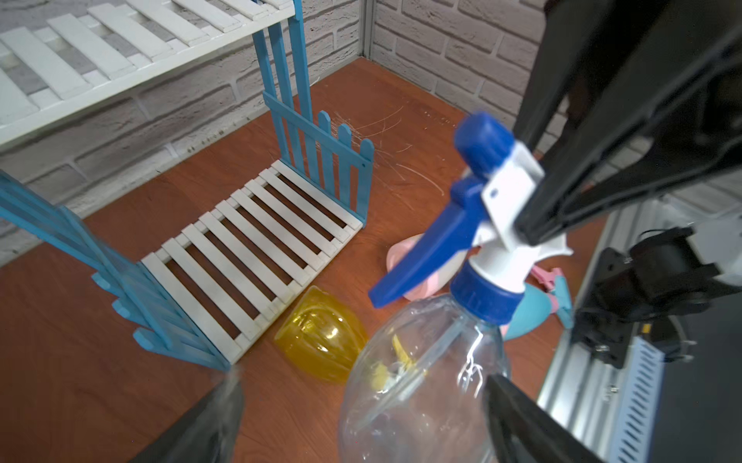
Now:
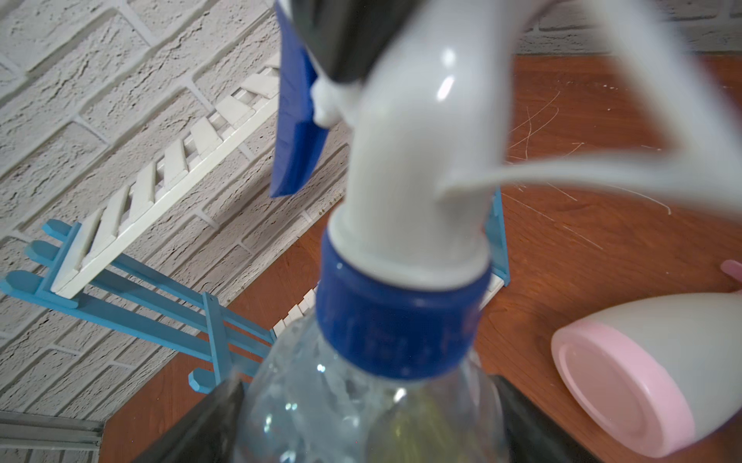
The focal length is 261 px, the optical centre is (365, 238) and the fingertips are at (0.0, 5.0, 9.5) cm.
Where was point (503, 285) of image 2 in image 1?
[362, 227]
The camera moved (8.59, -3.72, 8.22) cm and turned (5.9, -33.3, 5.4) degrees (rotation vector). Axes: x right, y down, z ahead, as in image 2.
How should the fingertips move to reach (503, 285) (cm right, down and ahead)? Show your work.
Same point in image 1: (362, 227)
Lens distortion: small, but non-square pixels can throw off triangulation
Depth by eye ~ 30.6 cm
Right of the camera ~ 16.3 cm
Down from the camera ~ 5.2 cm
Offset = (right, down, depth) - fingertips = (16.3, 5.2, 30.6) - (0.0, 5.0, 9.5) = (16.3, 0.2, 21.1) cm
Would closing now pinch that exact spot? no
